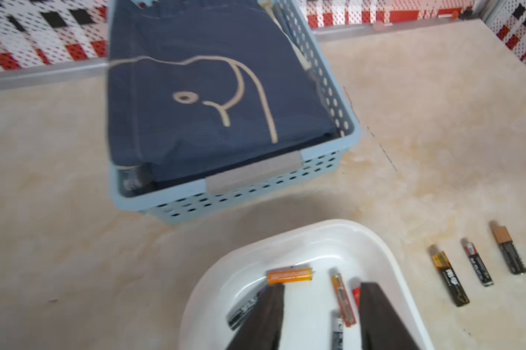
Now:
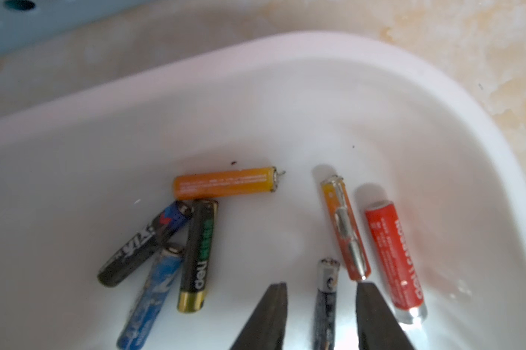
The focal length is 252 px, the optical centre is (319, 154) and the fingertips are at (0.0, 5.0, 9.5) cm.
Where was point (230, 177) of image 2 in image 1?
[292, 273]
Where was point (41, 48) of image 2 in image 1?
[211, 213]
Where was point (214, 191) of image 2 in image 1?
[285, 279]
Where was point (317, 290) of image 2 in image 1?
[332, 331]
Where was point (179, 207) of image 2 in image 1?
[269, 287]
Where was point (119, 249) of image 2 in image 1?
[238, 309]
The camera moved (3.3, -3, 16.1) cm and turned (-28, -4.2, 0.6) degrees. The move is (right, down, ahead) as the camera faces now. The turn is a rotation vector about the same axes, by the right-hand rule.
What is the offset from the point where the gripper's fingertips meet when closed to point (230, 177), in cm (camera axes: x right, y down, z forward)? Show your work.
Same point in image 1: (292, 273)
Lens distortion: small
Without the rotation = (292, 273) rotated by (28, 4.2, -0.6) degrees = (313, 142)
Disparity in x = 313 − 230 = 83 px
Pixels from centre = 313 − 319 = -6 px
Depth = (focal length × move right − pixels from centre × move ahead) / disparity = (252 × 3.3 − (-6) × 16.1) / 83 = (831.6 − (-96.6)) / 83 = 928.2 / 83 = 11.2 cm
Right of the camera = (x − centre x) × depth / focal length = (230 − 319) × 11.2 / 252 = -4.0 cm
Down from the camera = (y − centre y) × depth / focal length = (177 − 154) × 11.2 / 252 = 1.0 cm
Offset = (right, down, depth) − fingertips = (-4.0, 1.0, 11.2) − (0.0, 5.0, 9.5) = (-4.0, -4.0, 1.7) cm
Would the fingertips close on that exact spot? no
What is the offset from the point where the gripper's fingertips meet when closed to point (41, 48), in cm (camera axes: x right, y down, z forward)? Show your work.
Same point in image 1: (211, 213)
Lens distortion: small
Without the rotation = (211, 213) rotated by (28, 4.2, -0.6) degrees = (232, 88)
Disparity in x = 232 − 41 = 191 px
Pixels from centre = 232 − 319 = -87 px
Depth = (focal length × move right − pixels from centre × move ahead) / disparity = (252 × 3.3 − (-87) × 16.1) / 191 = (831.6 − (-1400.7)) / 191 = 2232.3 / 191 = 11.7 cm
Right of the camera ≈ -13.0 cm
Down from the camera ≈ -4.6 cm
Offset = (right, down, depth) − fingertips = (-13.0, -4.6, 11.7) − (0.0, 5.0, 9.5) = (-13.0, -9.6, 2.2) cm
Would the fingertips close on that exact spot? no
